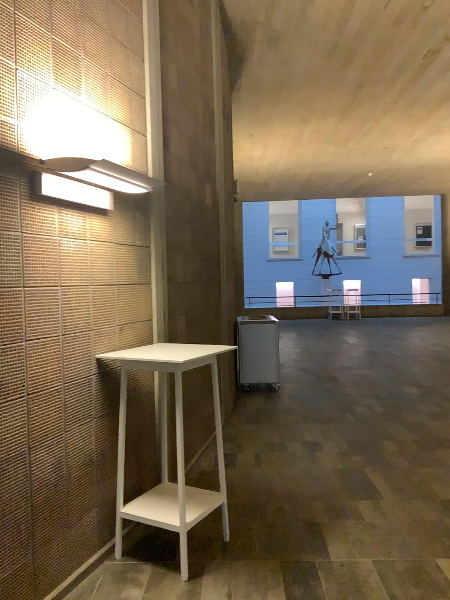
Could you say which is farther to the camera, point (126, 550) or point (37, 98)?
point (126, 550)

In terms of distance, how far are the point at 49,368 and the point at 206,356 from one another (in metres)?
0.87

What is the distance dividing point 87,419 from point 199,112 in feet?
10.3

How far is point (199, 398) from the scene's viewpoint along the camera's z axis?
443cm

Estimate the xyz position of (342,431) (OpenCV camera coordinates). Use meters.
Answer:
(1.18, 1.38, 4.99)

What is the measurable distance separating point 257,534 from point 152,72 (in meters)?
3.14

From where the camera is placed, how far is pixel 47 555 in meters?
2.44

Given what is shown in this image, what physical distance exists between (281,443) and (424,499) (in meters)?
1.48

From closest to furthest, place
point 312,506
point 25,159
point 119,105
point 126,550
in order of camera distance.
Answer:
point 25,159 → point 126,550 → point 119,105 → point 312,506

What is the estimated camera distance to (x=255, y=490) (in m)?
3.69

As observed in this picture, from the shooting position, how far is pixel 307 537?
9.87ft

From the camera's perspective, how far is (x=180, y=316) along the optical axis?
4.19 m

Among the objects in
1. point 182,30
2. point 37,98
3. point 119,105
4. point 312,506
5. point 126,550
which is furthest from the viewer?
point 182,30

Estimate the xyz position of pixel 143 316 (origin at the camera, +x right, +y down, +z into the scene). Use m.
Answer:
(-0.56, 0.16, 3.42)

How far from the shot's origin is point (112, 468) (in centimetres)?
298

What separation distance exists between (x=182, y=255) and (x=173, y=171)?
0.71 meters

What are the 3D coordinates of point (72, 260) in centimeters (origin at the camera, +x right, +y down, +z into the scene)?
(-81, -18, 266)

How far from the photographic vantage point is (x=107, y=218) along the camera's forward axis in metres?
2.97

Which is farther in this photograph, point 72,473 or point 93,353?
point 93,353

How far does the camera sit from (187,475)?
12.0 ft

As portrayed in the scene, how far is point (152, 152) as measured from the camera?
3447mm

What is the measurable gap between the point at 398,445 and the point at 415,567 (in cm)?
198

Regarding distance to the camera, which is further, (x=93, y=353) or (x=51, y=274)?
(x=93, y=353)
